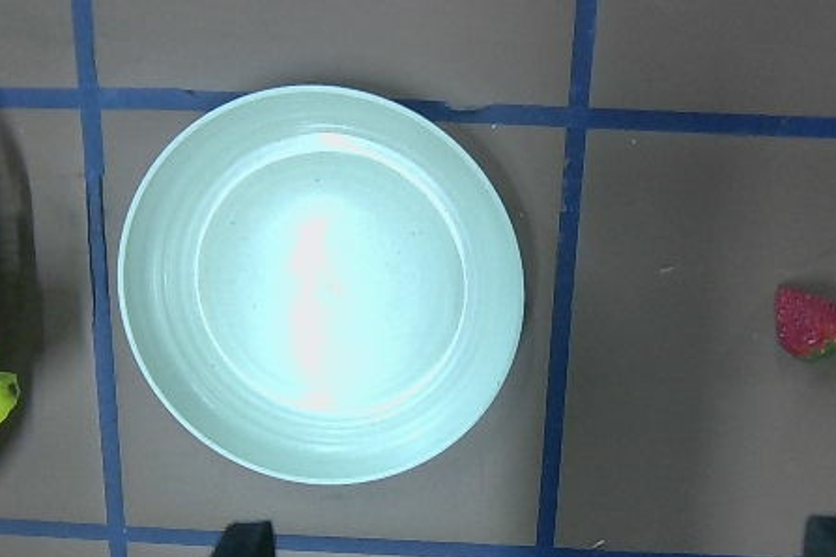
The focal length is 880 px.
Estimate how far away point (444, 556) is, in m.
0.483
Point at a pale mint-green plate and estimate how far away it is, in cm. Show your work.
Pixel: (320, 264)
Edge pixels: (118, 285), (522, 285)
Size in pixels = 522 − 118 = 404 px
True size ≈ 19.3 cm
Distance from the camera = focal length × true size ÷ size in pixels = 880 × 19.3 ÷ 404 = 42.0 cm
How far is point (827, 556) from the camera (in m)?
0.134
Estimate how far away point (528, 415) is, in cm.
46.1
